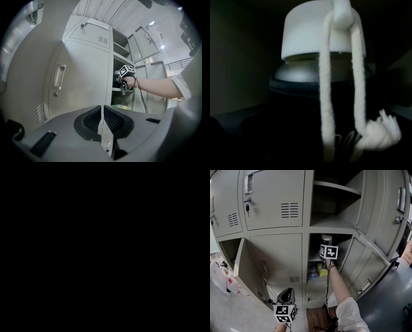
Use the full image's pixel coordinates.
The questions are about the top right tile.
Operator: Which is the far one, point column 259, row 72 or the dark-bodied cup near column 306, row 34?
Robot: point column 259, row 72
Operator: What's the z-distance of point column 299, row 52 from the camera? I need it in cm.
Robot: 7.2
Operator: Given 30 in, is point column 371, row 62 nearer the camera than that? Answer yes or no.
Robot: yes
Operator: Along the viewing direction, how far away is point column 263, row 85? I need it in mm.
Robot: 185
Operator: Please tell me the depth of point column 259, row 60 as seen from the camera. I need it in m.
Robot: 0.169
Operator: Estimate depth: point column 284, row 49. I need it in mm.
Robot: 86
